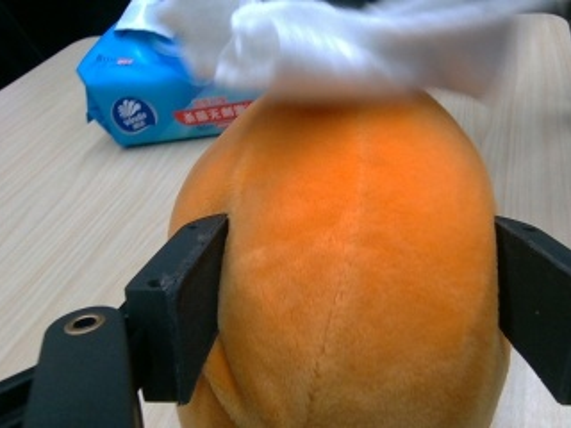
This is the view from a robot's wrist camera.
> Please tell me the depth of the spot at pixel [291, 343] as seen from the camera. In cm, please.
7.1
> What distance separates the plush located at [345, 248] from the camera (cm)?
7.2
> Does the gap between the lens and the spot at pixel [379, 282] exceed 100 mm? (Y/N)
N
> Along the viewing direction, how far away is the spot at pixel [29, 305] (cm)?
23.5
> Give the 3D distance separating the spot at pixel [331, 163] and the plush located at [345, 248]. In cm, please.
1.8
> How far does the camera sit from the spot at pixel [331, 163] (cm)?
7.9
